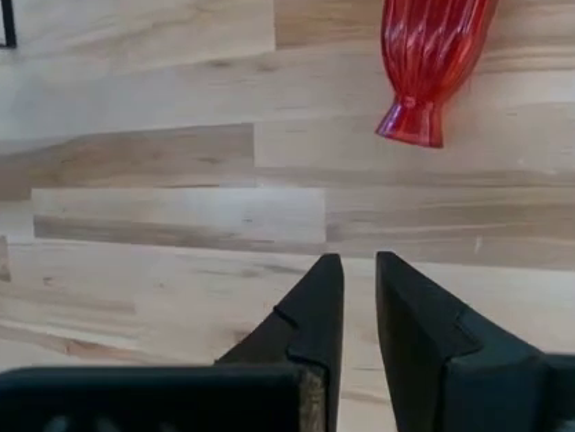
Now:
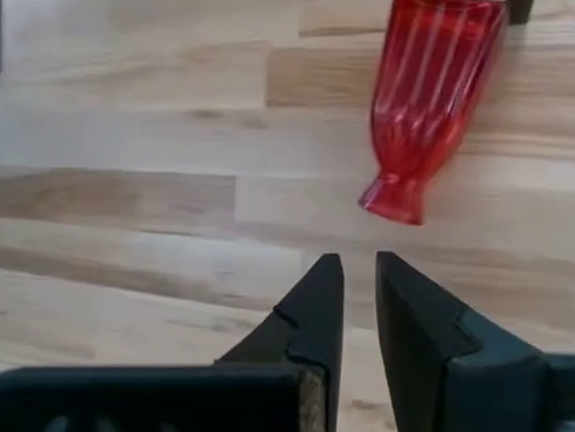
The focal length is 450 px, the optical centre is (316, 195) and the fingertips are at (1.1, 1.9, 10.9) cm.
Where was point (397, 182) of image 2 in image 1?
[414, 107]
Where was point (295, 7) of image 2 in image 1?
out of view
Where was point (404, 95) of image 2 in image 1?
[414, 19]
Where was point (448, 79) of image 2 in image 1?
out of view
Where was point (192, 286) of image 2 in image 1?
[221, 236]
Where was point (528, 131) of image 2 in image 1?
[549, 42]
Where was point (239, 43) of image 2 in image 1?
out of view
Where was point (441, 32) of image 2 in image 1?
out of view
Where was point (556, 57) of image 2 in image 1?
out of view
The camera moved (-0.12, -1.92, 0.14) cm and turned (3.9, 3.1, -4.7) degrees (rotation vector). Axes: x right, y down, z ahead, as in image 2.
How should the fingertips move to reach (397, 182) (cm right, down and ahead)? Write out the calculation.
Match in image 1: (414, 107)
Lens distortion: small
Corrected for the turn = (414, 107) rotated by (-3.9, -3.1, 4.7) degrees = (393, 146)
Disparity in y = 146 − 182 = -36 px
Pixels from centre = 146 − 195 = -49 px
Depth = (focal length × move down − pixels from centre × move ahead) / disparity = (450 × (-1.92) − (-49) × 0.14) / (-36) = (-864 − (-6.86)) / (-36) = -857.14 / (-36) = 23.8 cm
Right of the camera = (x − centre x) × depth / focal length = (397 − 316) × 23.8 / 450 = 4.3 cm
Down from the camera = (y − centre y) × depth / focal length = (182 − 195) × 23.8 / 450 = -0.7 cm
From the fingertips = (right, down, depth) − fingertips = (4.3, -0.7, 23.8) − (1.1, 1.9, 10.9) = (3.2, -2.6, 12.9) cm
Is that point where the fingertips would close? no
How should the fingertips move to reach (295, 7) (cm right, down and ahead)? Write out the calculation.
Match in image 1: out of view, so can't triangulate
Depth by eye ≈ 28.2 cm
Right of the camera = (x − centre x) × depth / focal length = (295 − 316) × 28.2 / 450 = -1.3 cm
Down from the camera = (y − centre y) × depth / focal length = (7 − 195) × 28.2 / 450 = -11.8 cm
From the fingertips = (right, down, depth) − fingertips = (-1.3, -11.8, 28.2) − (1.1, 1.9, 10.9) = (-2.4, -13.7, 17.3) cm
Is that point where the fingertips would close? no
